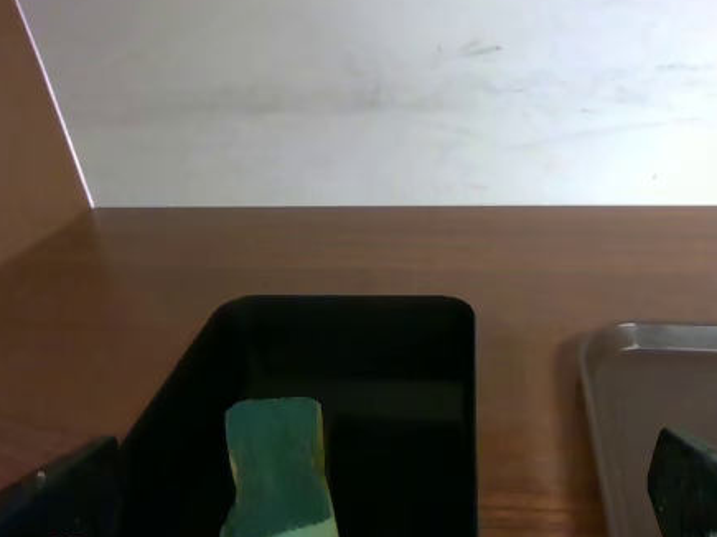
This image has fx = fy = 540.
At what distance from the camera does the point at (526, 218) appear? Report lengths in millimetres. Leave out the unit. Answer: 575
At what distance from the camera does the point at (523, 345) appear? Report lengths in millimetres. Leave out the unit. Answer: 386
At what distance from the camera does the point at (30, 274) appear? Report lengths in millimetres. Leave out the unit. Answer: 589
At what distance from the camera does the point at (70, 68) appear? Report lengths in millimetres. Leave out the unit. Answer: 655
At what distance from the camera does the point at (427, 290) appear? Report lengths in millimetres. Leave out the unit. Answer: 468
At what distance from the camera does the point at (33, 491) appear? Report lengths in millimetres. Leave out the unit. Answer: 74
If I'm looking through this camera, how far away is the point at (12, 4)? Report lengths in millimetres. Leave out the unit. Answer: 628
